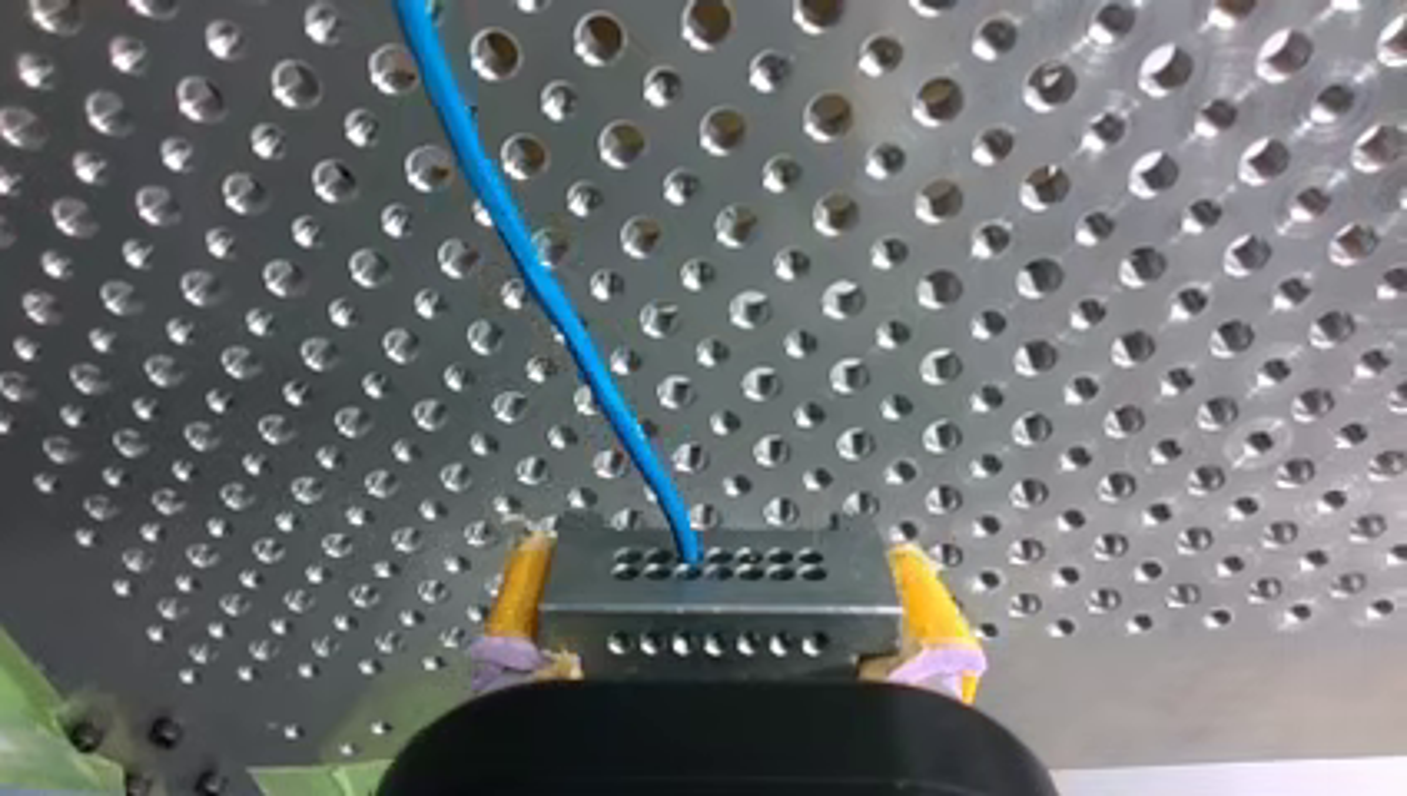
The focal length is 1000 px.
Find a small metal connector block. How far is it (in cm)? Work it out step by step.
Pixel: (784, 608)
Endpoints: (547, 595), (902, 609)
Apparent size = √((902 - 547)² + (609 - 595)²) = 355 px
Physical size ≈ 4.0 cm
Distance = focal length × physical size / apparent size = 1000 × 4.0 / 355 = 11.3 cm
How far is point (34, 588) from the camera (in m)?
0.291
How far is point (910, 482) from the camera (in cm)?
24.4
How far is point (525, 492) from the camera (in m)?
0.254
